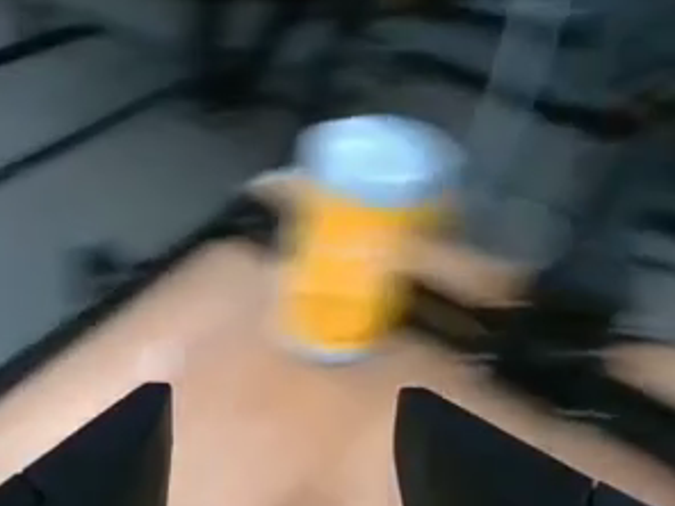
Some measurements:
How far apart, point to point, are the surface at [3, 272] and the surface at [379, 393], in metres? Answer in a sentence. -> Measured in 3D, the distance from the surface at [3, 272] to the surface at [379, 393] is 1.57m.
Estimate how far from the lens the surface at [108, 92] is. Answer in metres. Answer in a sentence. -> The estimated depth of the surface at [108, 92] from the camera is 2.92m.
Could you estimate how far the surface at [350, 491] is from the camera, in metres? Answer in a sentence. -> The distance from the camera to the surface at [350, 491] is 0.62m.
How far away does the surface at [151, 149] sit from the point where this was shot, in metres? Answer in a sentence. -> The surface at [151, 149] is at a depth of 2.65m.
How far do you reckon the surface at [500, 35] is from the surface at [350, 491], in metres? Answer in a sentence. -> distance from the surface at [500, 35] to the surface at [350, 491] is roughly 0.74m
